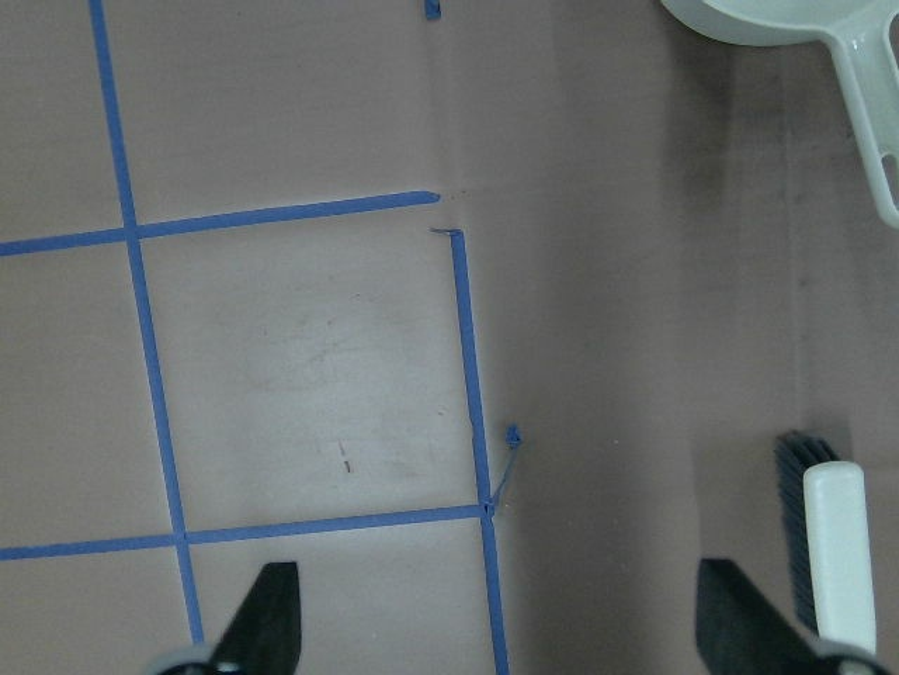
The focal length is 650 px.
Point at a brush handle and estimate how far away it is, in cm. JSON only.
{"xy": [832, 484], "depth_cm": 43.0}
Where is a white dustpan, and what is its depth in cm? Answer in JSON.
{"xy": [853, 27], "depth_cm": 40.2}
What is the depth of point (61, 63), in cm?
47.6
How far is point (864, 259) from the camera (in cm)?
46.8
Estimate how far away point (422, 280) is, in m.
0.48
